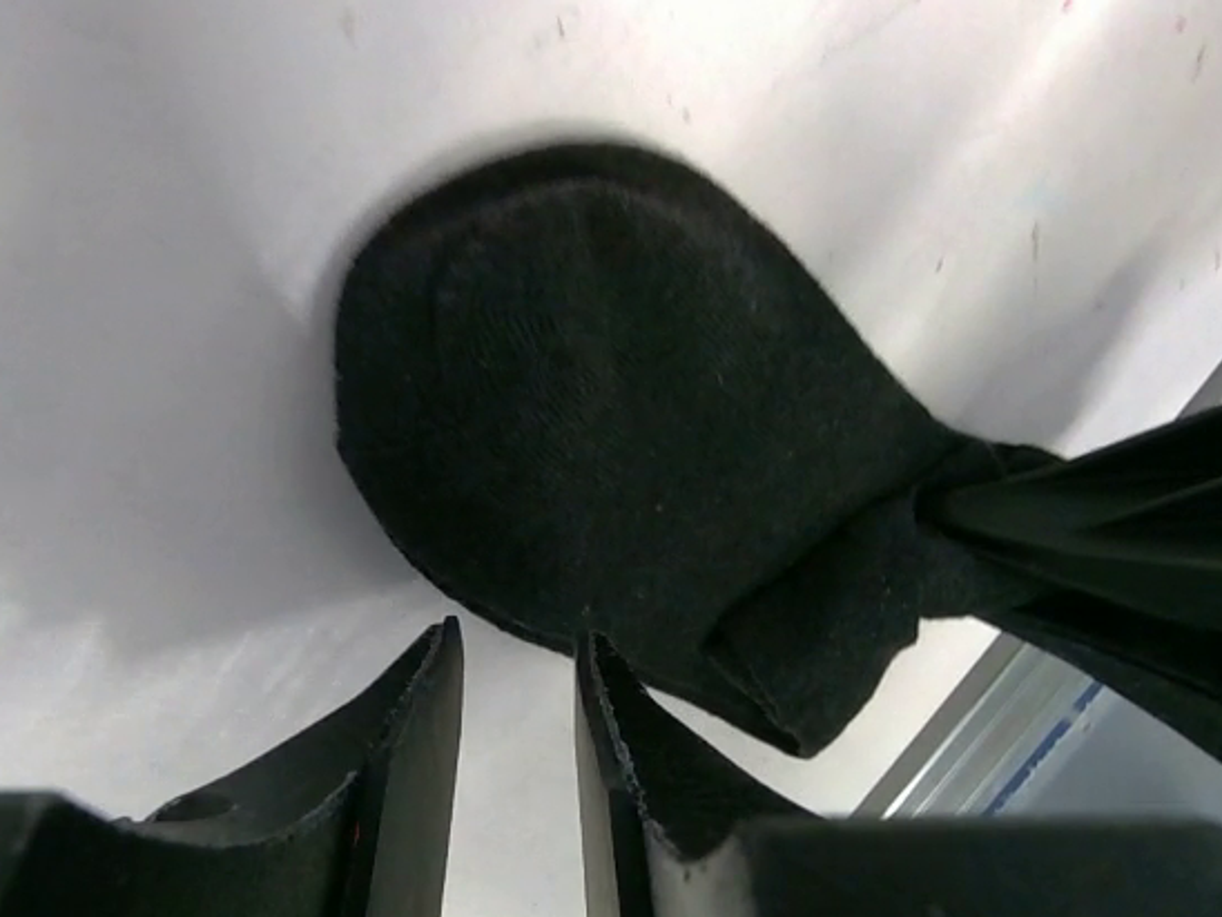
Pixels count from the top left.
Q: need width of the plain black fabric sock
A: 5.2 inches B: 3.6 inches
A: B: 3.6 inches
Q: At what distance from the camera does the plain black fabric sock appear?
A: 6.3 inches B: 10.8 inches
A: A: 6.3 inches
